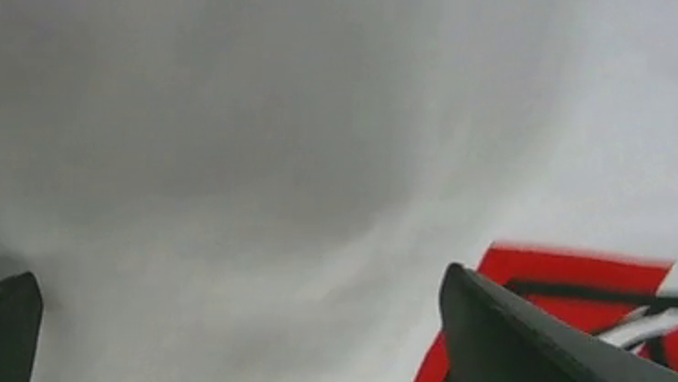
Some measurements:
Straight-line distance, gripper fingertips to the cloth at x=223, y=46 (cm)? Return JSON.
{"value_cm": 5.0}
